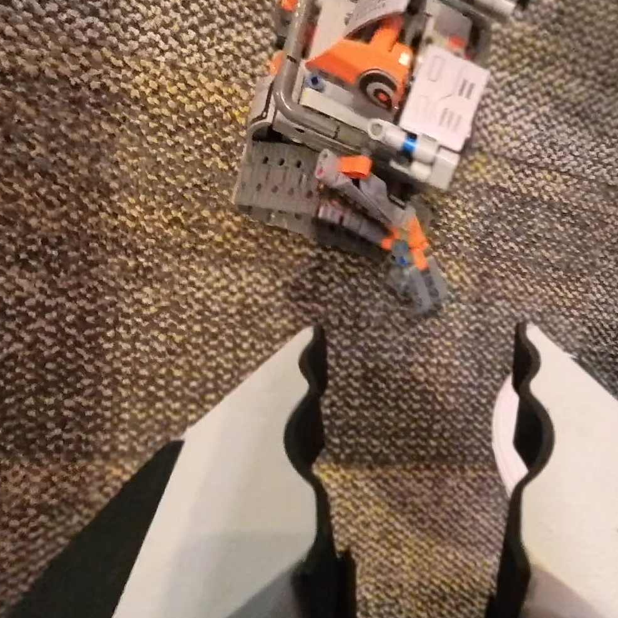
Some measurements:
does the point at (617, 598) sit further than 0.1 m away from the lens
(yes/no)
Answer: No.
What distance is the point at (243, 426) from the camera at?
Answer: About 9.8 cm.
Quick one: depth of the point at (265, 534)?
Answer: About 7.3 cm.
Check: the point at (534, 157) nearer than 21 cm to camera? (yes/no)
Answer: No.
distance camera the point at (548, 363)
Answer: About 10.4 cm.
